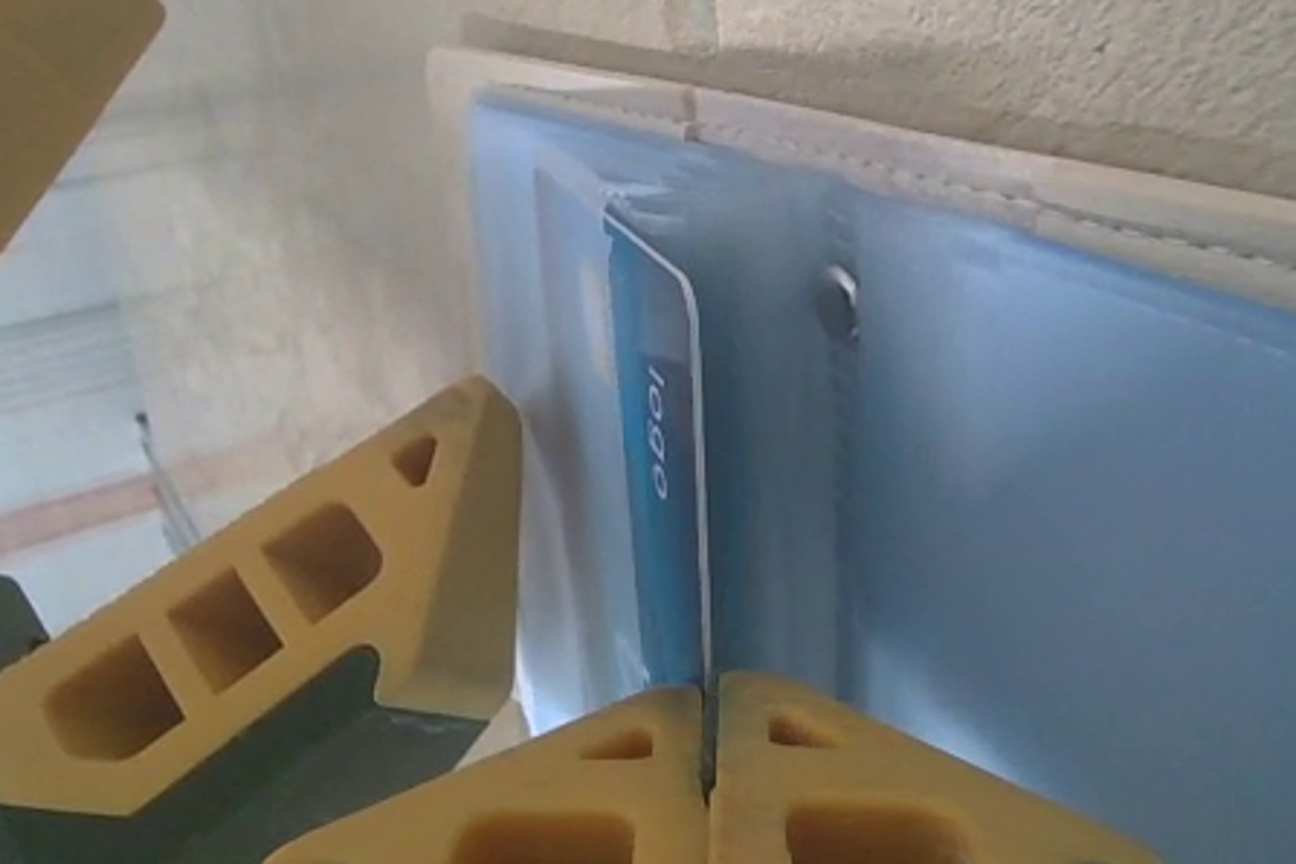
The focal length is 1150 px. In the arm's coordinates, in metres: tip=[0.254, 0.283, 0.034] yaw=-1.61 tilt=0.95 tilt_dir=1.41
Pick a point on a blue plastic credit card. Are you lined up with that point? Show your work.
Blue plastic credit card: at (668, 476)
Where the gripper would land if lowered straight down: (917, 636)
Offset right in the image ≈ -0.021 m
Offset up in the image ≈ 0.012 m
Image right, in the arm's axes = (cos(yaw), sin(yaw)) = (cos(-1.61), sin(-1.61)) = (-0.039, -0.999)
Image up, in the arm's axes = (-sin(yaw), cos(yaw)) = (0.999, -0.039)
Move = offset right × image right + offset up × image up = -0.021 × (-0.039, -0.999) + 0.012 × (0.999, -0.039) = (0.013, 0.021) m
New position = tip + move = (0.254, 0.283) + (0.013, 0.021) = (0.267, 0.304) m
Length of the move = √(0.013² + 0.021²) = 0.025 m
Lined up (within 0.02 m)? 0.025 ≥ 0.02, so no
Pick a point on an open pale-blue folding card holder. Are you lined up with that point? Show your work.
Open pale-blue folding card holder: at (1181, 505)
Where the gripper would land if lowered straight down: (917, 636)
Offset right in the image ≈ 0.025 m
Offset up in the image ≈ 0.026 m
Image right, in the arm's axes = (cos(yaw), sin(yaw)) = (cos(-1.61), sin(-1.61)) = (-0.039, -0.999)
Image up, in the arm's axes = (-sin(yaw), cos(yaw)) = (0.999, -0.039)
Move = offset right × image right + offset up × image up = 0.025 × (-0.039, -0.999) + 0.026 × (0.999, -0.039) = (0.025, -0.026) m
New position = tip + move = (0.254, 0.283) + (0.025, -0.026) = (0.279, 0.257) m
Length of the move = √(0.025² + (-0.026)²) = 0.036 m
Lined up (within 0.02 m)? 0.036 ≥ 0.02, so no
